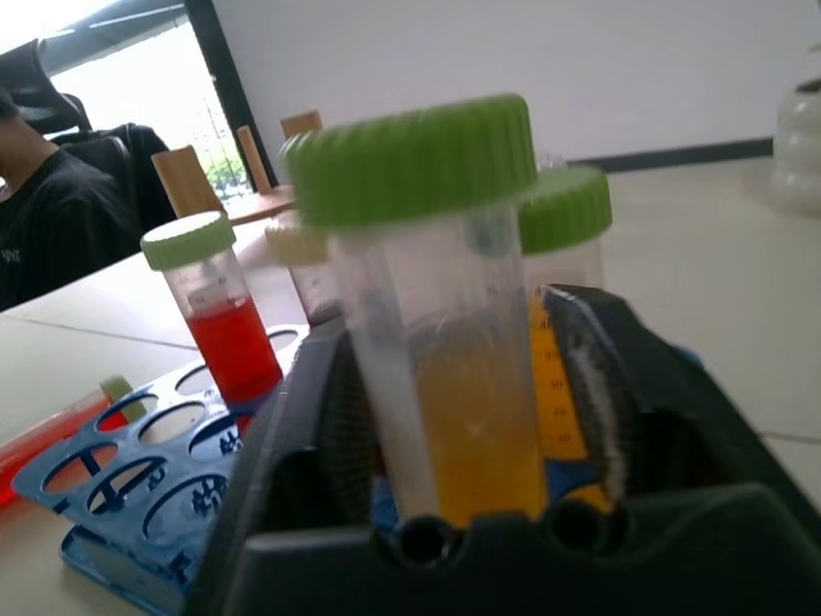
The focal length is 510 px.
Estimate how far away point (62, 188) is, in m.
0.901
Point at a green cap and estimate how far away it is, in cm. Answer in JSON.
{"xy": [463, 154], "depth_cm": 6.5}
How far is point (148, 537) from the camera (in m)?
0.151
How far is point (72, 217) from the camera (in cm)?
89.1
